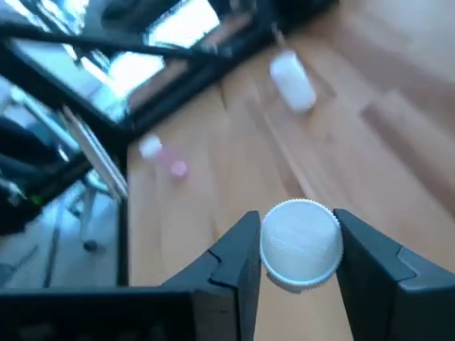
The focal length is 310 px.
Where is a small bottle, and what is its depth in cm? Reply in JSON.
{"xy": [154, 152], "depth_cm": 36.2}
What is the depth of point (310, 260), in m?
0.09
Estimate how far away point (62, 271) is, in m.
1.78
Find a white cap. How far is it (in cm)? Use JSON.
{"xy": [301, 237], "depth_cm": 9.2}
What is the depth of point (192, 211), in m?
0.36
